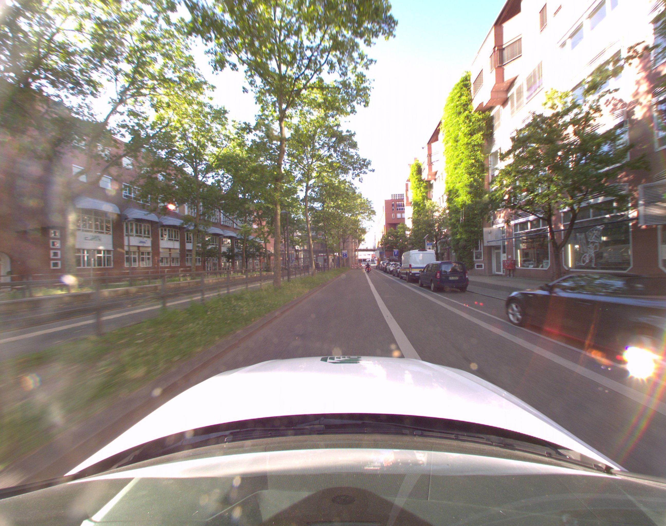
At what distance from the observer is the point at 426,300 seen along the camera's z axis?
32.1 ft

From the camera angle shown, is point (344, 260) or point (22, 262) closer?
point (22, 262)

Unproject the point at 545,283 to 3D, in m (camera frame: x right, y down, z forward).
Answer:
(4.27, 0.45, 5.11)

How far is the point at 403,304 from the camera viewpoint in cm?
888

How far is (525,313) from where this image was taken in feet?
18.6

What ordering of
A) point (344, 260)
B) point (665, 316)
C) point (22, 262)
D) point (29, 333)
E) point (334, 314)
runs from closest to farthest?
point (665, 316) → point (29, 333) → point (334, 314) → point (22, 262) → point (344, 260)

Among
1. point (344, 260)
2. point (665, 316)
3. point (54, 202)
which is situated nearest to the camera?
point (665, 316)

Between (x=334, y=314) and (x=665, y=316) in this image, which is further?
(x=334, y=314)

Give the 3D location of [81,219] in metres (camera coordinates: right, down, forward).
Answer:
(-31.45, -5.09, 30.60)

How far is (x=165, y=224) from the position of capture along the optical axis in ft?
121

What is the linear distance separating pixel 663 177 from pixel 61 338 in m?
20.0

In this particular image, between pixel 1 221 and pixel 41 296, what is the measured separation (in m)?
18.2

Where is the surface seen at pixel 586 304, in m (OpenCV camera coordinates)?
(4.20, 0.72, 4.21)

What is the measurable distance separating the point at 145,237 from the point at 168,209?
12391 mm

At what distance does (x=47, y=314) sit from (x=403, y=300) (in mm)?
9328

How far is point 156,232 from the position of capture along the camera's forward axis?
3642 centimetres

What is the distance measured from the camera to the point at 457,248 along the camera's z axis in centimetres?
2733

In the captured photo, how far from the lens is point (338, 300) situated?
1008cm

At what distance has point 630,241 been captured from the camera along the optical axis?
11704mm

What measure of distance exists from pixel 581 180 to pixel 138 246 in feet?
143

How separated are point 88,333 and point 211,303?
2.88 m

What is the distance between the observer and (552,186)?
39.3ft
